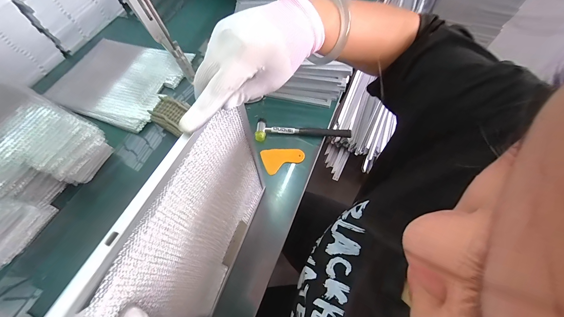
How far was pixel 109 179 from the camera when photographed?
0.648 metres

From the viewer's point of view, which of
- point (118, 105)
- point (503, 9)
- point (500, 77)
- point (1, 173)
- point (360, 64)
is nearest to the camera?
point (500, 77)

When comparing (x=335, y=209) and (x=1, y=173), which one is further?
(x=335, y=209)

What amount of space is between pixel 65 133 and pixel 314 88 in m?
0.549

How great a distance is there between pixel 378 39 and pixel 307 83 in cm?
36.0

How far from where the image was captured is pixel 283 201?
0.567m

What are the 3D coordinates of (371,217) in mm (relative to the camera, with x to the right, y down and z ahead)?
(111, 73, 304)

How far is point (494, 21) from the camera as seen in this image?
1.143m

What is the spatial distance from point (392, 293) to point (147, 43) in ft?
3.896

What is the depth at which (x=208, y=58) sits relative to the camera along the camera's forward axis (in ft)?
0.753

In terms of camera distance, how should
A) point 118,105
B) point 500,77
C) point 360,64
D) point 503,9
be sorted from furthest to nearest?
point 503,9
point 118,105
point 360,64
point 500,77

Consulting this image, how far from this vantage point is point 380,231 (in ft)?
0.977

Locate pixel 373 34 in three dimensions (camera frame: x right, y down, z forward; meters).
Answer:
(0.110, -0.148, 0.293)

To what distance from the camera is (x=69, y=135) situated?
461 millimetres

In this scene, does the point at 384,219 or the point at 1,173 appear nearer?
the point at 384,219

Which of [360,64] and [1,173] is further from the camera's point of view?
[1,173]

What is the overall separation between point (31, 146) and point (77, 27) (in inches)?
23.56

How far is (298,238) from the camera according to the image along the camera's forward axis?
73.1cm

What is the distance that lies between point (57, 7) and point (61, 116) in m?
0.539

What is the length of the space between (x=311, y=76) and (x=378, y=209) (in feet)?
1.407

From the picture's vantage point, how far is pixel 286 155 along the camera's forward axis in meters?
0.611

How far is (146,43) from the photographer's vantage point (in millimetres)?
1012

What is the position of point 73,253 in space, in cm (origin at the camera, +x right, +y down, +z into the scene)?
(-48.2, 22.1, 56.9)
